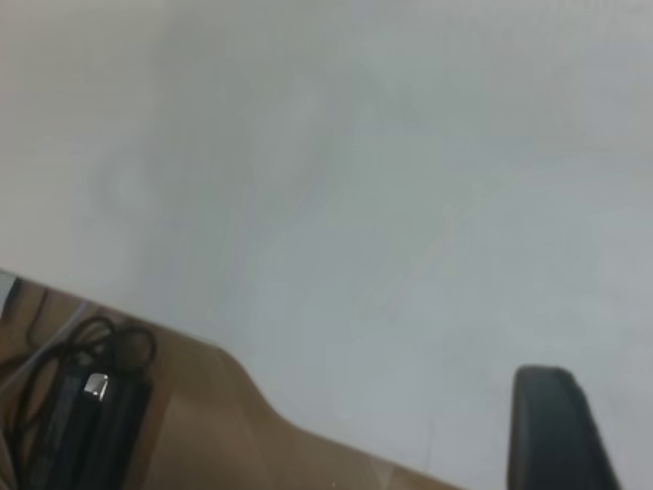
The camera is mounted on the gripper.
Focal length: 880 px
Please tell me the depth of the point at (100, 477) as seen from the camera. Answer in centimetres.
133.4 cm
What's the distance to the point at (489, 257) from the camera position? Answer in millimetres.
452 mm
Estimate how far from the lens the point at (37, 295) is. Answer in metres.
1.479 m
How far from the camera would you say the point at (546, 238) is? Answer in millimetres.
450 mm
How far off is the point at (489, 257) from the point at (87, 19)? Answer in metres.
0.278 m
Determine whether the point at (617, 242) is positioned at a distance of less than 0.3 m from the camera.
Nope
